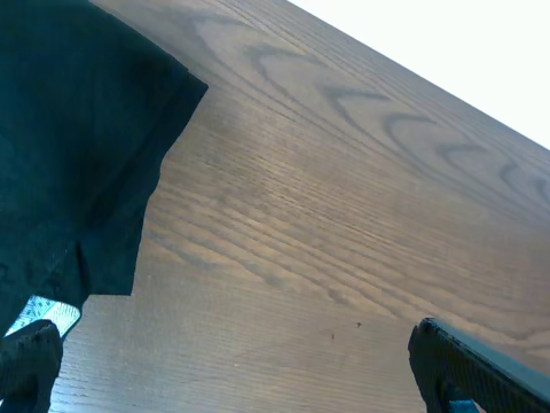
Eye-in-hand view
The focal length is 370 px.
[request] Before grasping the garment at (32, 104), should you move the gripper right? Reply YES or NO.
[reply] NO
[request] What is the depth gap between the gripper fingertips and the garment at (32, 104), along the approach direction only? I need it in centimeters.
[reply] 19.3 cm
